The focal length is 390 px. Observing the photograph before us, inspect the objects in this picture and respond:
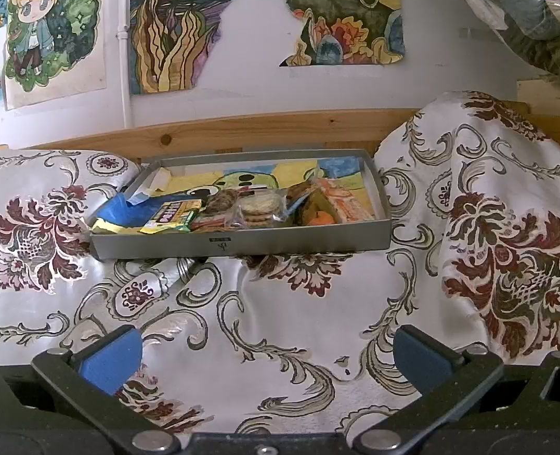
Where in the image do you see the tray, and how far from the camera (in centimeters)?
(242,243), 41.5 centimeters

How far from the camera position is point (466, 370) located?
76 mm

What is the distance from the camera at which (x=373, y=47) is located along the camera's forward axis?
0.663 m

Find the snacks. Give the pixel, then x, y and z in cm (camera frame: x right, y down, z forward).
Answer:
(257, 209), at (-2.4, -1.9, 41.8)

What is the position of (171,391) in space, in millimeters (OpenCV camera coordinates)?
(-89, 136, 293)

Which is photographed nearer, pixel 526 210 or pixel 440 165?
pixel 526 210

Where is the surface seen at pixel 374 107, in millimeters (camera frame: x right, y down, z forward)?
(179, -226, 693)

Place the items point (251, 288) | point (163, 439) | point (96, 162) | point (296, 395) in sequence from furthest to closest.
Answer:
point (96, 162)
point (251, 288)
point (296, 395)
point (163, 439)

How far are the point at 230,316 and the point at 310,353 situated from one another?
0.084 meters

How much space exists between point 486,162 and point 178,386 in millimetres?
379

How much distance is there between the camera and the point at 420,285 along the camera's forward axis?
0.367 meters

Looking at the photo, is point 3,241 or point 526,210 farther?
point 3,241

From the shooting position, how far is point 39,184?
48.7 centimetres

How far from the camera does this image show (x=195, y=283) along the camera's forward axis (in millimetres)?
388

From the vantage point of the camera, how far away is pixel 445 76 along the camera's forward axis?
2.203ft

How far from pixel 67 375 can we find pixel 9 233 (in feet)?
1.486

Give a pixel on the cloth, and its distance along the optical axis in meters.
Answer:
(523, 251), 0.287 meters

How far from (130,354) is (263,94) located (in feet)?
2.117

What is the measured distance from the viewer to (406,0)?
63.3 cm

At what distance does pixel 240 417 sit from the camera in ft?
0.855
